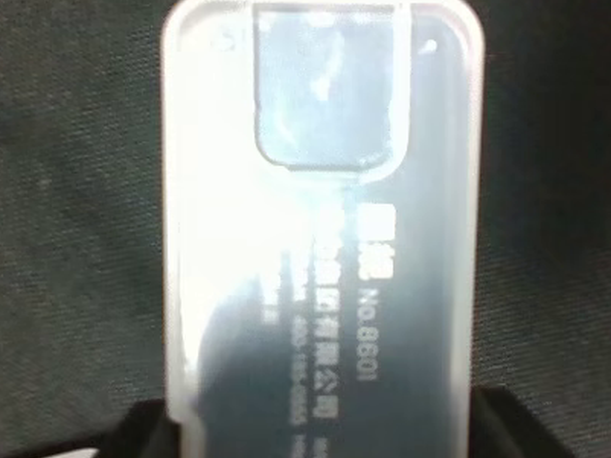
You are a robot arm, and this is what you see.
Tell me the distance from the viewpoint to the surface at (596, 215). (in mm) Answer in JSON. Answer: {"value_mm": 292}
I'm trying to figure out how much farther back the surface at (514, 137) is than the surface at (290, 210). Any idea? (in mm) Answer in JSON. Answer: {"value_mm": 183}
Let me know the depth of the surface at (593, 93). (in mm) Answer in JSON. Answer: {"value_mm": 288}
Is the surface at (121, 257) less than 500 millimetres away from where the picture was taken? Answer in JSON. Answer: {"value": true}
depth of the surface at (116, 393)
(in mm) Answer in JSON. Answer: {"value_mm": 293}
